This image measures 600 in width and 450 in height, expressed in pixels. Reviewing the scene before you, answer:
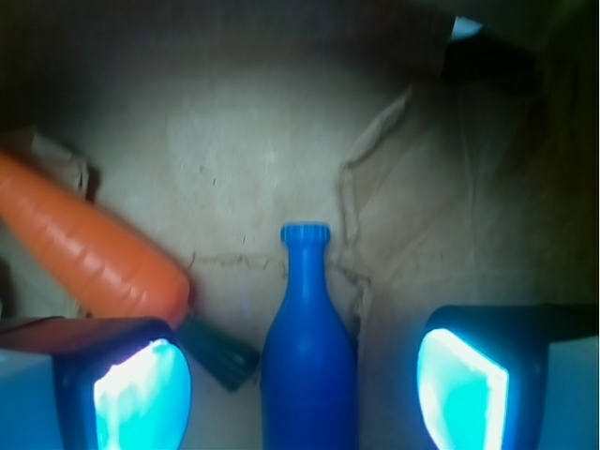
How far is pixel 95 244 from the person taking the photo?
0.094 m

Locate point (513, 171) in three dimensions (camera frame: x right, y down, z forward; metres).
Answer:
(0.082, -0.021, 0.107)

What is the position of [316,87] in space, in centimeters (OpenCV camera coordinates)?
(1.2, -5.5, 11.7)

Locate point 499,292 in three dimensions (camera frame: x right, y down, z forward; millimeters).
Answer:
(84, 25, 117)

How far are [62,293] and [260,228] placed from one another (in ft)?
0.261

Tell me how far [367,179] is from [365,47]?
0.050 metres

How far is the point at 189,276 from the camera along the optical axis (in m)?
0.118

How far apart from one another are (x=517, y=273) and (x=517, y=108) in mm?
60

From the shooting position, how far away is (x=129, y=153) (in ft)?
0.384

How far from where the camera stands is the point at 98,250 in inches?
3.69

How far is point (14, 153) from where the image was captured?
0.095 metres

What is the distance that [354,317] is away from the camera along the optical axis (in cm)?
11.4

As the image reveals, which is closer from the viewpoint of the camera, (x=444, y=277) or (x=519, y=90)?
(x=519, y=90)

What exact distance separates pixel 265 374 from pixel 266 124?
9.0 cm

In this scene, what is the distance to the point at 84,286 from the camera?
0.094 meters

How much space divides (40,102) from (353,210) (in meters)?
0.128

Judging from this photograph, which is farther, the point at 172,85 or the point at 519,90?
the point at 172,85

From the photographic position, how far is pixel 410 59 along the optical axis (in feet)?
0.368

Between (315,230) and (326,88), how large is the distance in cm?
5.7

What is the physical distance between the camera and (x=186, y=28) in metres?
0.106
